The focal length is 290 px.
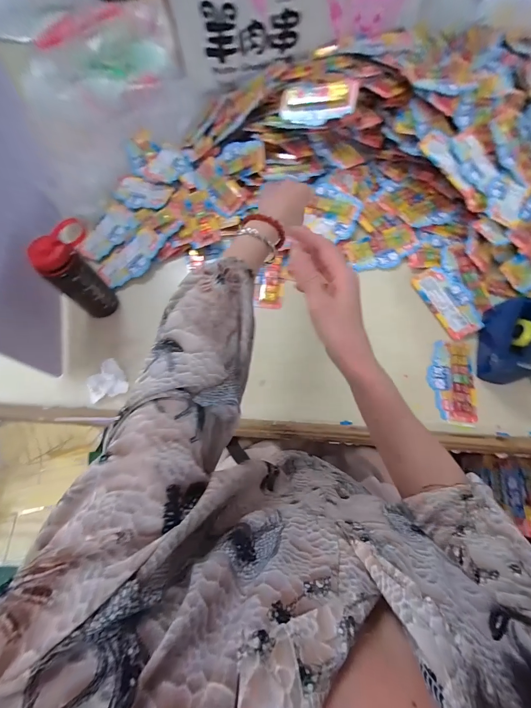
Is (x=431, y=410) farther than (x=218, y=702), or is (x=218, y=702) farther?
(x=431, y=410)

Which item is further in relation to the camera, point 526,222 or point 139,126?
point 139,126

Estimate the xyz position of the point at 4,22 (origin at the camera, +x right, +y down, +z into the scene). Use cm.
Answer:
(-70.1, -89.1, 78.9)

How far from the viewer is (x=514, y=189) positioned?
0.575m

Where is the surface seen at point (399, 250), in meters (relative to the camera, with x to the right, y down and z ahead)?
(0.280, -0.217, 0.613)

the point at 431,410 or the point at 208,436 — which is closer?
the point at 208,436

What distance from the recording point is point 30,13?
82.4 centimetres

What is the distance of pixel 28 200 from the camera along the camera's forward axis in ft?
1.861

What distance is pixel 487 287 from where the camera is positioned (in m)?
0.576

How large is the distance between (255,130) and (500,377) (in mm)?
666

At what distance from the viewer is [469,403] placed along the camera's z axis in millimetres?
503

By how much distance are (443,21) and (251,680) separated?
1.236m

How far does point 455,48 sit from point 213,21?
0.507 metres

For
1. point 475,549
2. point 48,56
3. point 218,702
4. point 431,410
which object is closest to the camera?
point 218,702

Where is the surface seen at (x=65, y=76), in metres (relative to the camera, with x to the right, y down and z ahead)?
(-0.432, -0.597, 0.633)

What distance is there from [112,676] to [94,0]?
1.526 m

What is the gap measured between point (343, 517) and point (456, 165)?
0.682m

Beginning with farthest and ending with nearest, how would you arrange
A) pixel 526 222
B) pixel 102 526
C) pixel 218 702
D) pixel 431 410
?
pixel 526 222 > pixel 431 410 > pixel 102 526 > pixel 218 702

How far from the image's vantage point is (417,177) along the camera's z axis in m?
0.652

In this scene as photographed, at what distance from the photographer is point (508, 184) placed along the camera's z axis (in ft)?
1.915

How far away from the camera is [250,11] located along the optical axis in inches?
22.63

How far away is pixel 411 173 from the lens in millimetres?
656

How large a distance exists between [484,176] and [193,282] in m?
0.637
